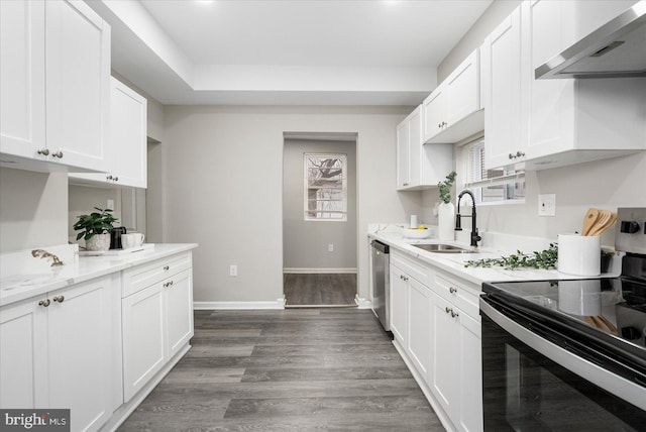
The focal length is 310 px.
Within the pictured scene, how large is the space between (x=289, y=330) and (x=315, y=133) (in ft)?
7.66

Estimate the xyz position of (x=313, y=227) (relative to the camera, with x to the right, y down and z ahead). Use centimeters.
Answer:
(-18, 22, 578)

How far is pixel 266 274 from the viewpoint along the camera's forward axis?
3.76 metres

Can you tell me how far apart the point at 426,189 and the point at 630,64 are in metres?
2.53

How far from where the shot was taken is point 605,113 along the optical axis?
1.20 meters

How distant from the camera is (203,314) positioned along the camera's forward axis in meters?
3.51

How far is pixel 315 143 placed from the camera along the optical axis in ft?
18.7

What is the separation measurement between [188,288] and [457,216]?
2291 millimetres

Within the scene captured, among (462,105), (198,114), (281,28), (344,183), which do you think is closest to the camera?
(462,105)

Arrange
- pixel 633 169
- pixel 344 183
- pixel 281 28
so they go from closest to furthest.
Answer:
pixel 633 169 < pixel 281 28 < pixel 344 183

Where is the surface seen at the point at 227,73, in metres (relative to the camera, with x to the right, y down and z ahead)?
(-1.02, -1.53, 3.29)

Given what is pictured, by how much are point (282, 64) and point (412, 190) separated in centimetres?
207

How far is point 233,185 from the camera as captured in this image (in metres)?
3.76

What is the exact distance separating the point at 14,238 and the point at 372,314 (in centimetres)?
305

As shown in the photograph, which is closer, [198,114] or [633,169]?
[633,169]

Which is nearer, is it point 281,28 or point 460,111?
point 460,111

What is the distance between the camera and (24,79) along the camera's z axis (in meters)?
1.25

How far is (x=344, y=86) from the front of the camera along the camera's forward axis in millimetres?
3326

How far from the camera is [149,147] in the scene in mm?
3650

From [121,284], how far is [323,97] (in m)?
2.73

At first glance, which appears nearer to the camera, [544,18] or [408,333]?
[544,18]

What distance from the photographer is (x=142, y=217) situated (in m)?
3.61

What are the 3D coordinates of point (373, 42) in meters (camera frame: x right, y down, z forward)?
(0.48, -1.62, 2.87)
